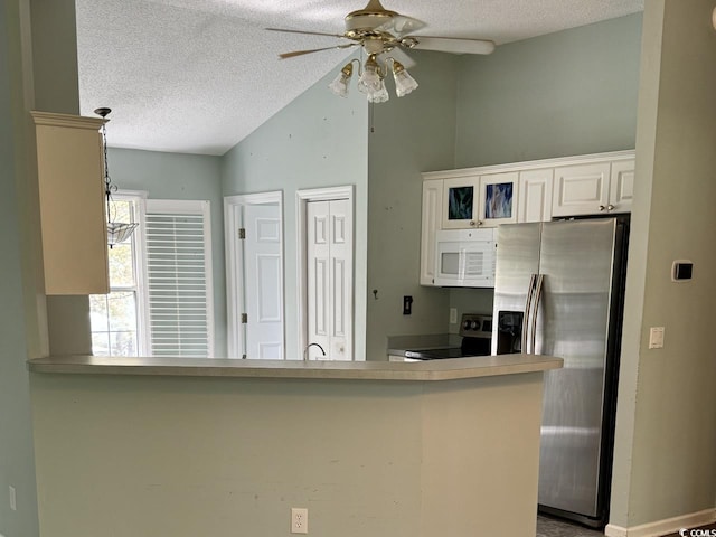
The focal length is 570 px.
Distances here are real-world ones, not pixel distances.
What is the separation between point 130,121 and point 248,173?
3.74ft

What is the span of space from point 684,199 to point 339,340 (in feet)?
8.31

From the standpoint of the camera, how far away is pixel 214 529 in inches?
94.3

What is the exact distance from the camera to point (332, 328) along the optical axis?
4520mm

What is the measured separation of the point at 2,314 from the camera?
8.49 ft

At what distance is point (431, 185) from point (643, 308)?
74.5 inches

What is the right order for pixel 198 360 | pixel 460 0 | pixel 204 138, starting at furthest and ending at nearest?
pixel 204 138
pixel 460 0
pixel 198 360

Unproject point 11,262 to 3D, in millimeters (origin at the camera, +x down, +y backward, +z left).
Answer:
(-27, -2521, 1537)

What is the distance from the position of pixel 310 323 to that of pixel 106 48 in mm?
2497

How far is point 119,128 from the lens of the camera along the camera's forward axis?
4664 mm

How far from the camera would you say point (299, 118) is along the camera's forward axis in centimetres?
472

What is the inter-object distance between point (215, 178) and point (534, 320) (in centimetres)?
357

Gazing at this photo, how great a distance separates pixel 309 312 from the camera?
4777mm

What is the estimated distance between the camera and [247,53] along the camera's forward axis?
4.00 meters

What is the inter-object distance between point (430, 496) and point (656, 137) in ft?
7.01

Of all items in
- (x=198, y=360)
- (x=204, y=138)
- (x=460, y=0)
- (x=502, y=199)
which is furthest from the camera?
(x=204, y=138)

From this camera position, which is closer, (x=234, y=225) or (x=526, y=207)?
(x=526, y=207)

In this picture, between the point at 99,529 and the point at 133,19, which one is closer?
the point at 99,529

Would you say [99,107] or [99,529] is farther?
[99,107]

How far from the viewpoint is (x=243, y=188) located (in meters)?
5.41

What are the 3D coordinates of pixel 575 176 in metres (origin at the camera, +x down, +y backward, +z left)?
(-0.58, -3.58, -1.37)

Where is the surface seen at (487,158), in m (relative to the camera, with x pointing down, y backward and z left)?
(-0.87, -4.46, -1.02)

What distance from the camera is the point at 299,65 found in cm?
425
